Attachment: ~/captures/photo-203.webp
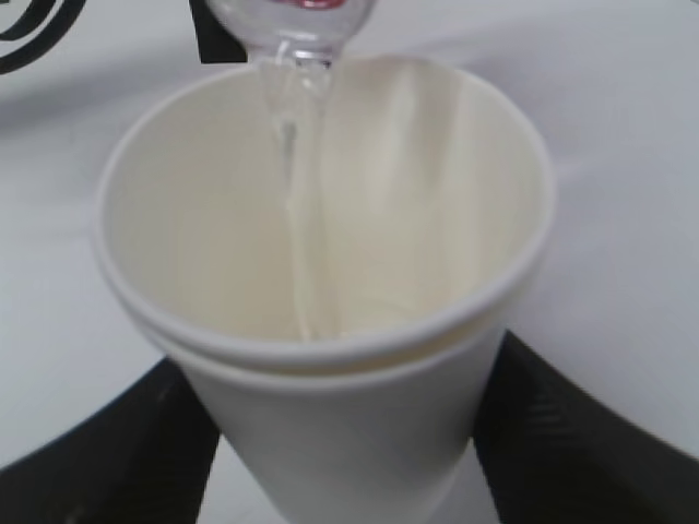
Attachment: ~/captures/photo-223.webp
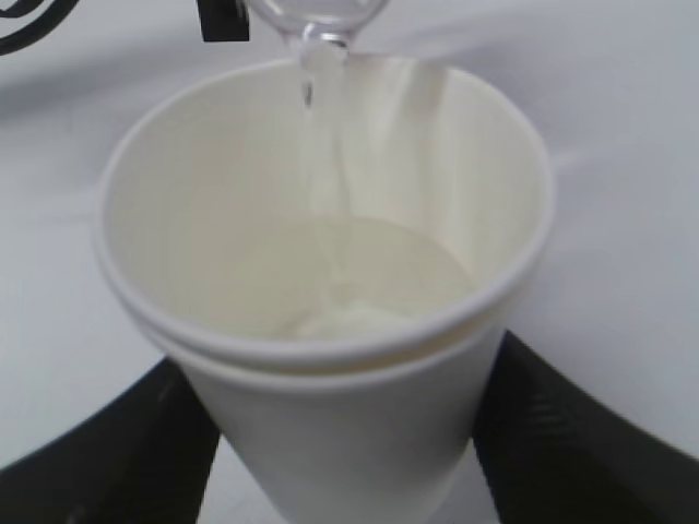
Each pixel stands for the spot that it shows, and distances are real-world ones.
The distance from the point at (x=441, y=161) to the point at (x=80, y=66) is 36.4 cm.
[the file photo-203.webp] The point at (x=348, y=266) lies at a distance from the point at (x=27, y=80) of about 36.5 cm.
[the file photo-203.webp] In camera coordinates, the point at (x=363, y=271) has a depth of 14.6 cm.
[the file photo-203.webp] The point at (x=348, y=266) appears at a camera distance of 14.6 cm.
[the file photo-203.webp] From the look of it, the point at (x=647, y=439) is 7.5 cm from the camera.
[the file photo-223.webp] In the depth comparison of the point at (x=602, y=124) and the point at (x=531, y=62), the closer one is the point at (x=602, y=124).
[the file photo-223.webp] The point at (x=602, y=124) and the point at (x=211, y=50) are 26.6 cm apart.
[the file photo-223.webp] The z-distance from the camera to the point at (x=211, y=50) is 38.9 cm.
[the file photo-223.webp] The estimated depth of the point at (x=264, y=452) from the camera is 9.4 cm.
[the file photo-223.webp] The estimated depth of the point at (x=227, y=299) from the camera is 12.7 cm.
